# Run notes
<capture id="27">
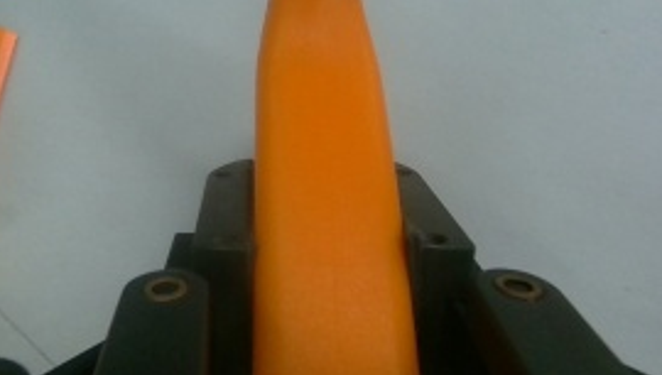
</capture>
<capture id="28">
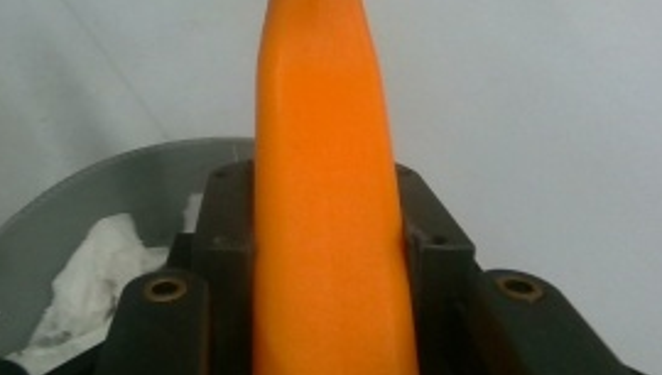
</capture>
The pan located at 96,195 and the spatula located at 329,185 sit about 11.8 cm from each other.
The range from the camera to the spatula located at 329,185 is 8.5 cm.
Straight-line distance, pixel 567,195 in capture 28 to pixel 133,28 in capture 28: 22.0 cm.
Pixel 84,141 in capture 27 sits 16.7 cm from the camera.
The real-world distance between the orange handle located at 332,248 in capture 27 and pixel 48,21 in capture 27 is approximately 17.0 cm.
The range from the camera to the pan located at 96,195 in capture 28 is 17.2 cm.
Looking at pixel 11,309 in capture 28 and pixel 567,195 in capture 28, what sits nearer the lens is pixel 11,309 in capture 28.
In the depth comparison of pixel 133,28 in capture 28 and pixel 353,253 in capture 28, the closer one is pixel 353,253 in capture 28.
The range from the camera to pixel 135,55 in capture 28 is 25.4 cm.
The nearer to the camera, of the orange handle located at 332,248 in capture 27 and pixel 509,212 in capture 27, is the orange handle located at 332,248 in capture 27.
